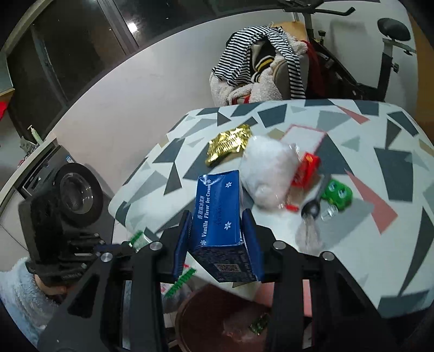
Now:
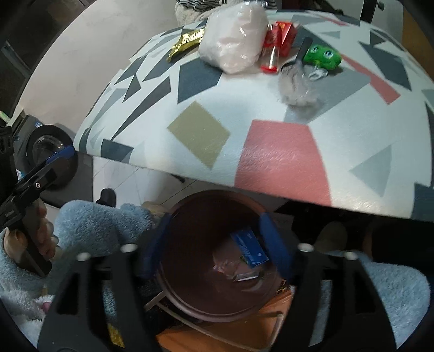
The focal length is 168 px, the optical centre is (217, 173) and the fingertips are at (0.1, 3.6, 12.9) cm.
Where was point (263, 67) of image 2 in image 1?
[288, 206]
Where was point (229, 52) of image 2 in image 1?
[262, 195]
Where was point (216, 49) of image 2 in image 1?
[252, 187]
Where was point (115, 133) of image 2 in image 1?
[160, 228]
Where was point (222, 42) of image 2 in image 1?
[258, 183]
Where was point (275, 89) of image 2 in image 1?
[294, 230]
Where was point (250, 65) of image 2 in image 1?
[278, 203]
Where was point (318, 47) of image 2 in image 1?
[335, 185]
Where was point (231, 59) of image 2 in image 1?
[264, 200]
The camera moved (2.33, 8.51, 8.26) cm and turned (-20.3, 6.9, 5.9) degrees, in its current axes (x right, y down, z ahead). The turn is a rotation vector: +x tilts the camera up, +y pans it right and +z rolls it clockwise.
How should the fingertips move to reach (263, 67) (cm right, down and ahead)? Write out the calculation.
Same point in image 1: (288, 206)
Lens distortion: too large to triangulate
Depth ≈ 17.3 cm
Right of the camera ≈ 5.8 cm
Down from the camera ≈ -13.3 cm
From the fingertips = (right, down, depth) − fingertips = (5.8, -13.3, 17.3) − (0.1, 3.6, 12.9) = (5.7, -16.9, 4.4) cm
Is that point where the fingertips would close? no
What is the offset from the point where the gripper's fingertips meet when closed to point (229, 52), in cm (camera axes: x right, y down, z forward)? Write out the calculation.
Same point in image 1: (262, 195)
Lens distortion: too large to triangulate
Depth ≈ 16.4 cm
Right of the camera ≈ 1.4 cm
Down from the camera ≈ -14.7 cm
From the fingertips = (right, down, depth) − fingertips = (1.4, -14.7, 16.4) − (0.1, 3.6, 12.9) = (1.3, -18.3, 3.5) cm
Is that point where the fingertips would close? no
